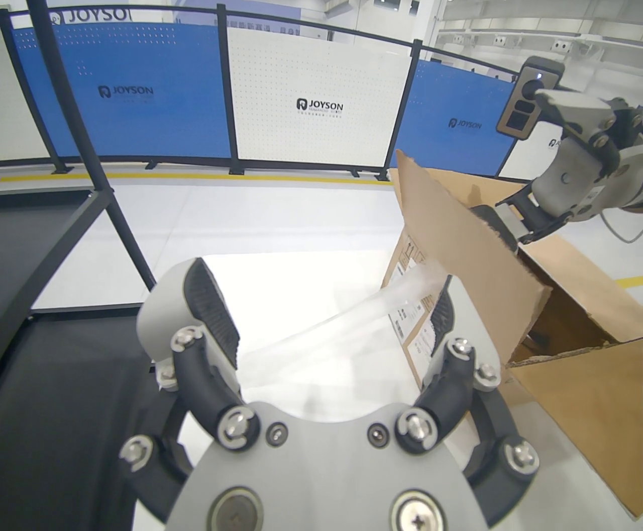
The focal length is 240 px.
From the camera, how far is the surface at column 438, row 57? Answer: 1.97 meters or so.
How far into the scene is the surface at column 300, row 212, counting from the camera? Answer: About 1.88 meters from the camera.
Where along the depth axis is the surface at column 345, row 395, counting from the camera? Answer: Roughly 0.33 meters.
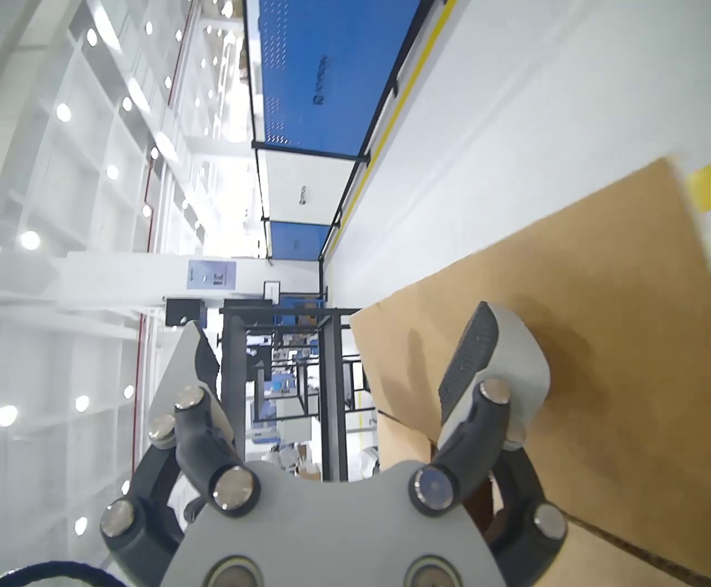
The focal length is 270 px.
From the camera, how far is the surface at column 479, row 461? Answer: 0.06 meters or so.
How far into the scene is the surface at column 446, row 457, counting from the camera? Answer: About 0.06 meters from the camera.
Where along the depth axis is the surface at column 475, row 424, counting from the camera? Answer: Roughly 0.07 meters.
